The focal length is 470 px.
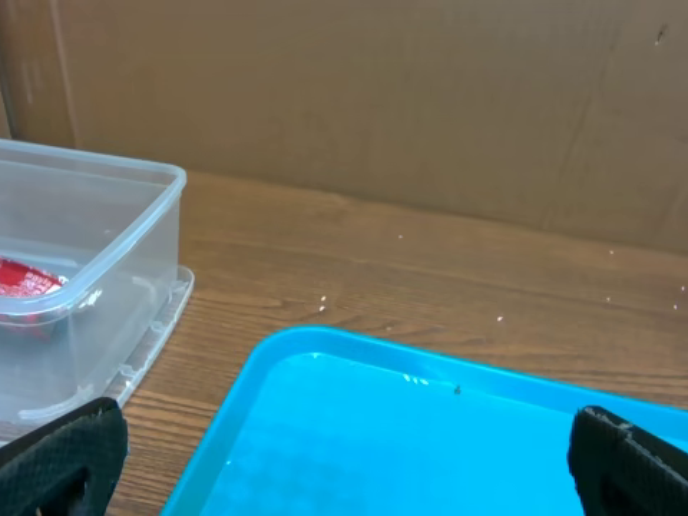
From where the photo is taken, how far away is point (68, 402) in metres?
0.268

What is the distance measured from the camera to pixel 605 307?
0.449 m

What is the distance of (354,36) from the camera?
0.527 m

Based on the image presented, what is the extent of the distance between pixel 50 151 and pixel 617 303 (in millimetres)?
524

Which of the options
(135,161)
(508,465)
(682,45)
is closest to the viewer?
(508,465)

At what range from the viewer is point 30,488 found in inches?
2.70

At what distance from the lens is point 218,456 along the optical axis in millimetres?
255

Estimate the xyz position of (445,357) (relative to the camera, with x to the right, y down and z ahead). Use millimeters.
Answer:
(74, 72, 337)

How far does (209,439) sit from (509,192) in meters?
0.481

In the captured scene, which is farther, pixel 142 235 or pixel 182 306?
pixel 182 306

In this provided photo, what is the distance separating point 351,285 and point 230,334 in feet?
0.417

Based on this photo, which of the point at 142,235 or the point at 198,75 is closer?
the point at 142,235

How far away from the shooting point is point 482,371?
332 millimetres

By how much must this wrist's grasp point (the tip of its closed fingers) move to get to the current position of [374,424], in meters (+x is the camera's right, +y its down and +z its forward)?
(0.019, 0.071, 0.197)

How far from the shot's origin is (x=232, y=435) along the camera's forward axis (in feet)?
0.887

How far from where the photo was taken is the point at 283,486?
0.249 m

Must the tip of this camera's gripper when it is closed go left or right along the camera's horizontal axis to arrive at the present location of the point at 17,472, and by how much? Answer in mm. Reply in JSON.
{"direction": "left", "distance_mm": 47}

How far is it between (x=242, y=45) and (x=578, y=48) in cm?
37.9

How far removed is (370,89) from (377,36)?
5.8 centimetres

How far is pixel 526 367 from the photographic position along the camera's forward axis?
0.360 meters

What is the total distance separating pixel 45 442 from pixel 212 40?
0.568 meters

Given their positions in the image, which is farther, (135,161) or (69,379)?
(135,161)

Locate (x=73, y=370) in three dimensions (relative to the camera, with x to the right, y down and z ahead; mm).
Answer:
(-146, 61, 251)

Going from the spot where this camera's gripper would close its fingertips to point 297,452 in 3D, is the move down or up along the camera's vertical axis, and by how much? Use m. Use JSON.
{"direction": "down", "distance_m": 0.078}

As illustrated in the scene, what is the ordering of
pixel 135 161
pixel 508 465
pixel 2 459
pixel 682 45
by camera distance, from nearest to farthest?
pixel 2 459, pixel 508 465, pixel 135 161, pixel 682 45

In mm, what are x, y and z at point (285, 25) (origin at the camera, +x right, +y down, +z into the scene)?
(-66, -266, 531)

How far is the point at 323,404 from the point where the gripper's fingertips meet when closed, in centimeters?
21.6
